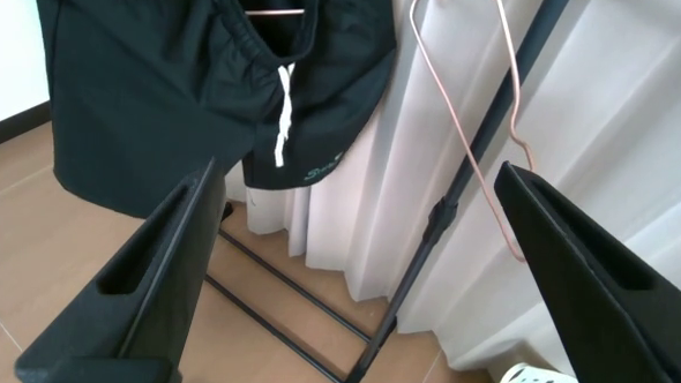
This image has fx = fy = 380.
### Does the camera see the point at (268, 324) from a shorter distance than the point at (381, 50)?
no

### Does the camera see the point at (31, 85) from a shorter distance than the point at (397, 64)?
no

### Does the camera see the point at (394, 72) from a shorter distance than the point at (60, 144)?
no

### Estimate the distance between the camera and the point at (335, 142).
707 millimetres

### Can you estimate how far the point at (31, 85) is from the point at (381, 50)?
1526 millimetres

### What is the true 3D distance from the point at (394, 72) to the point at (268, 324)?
900 millimetres

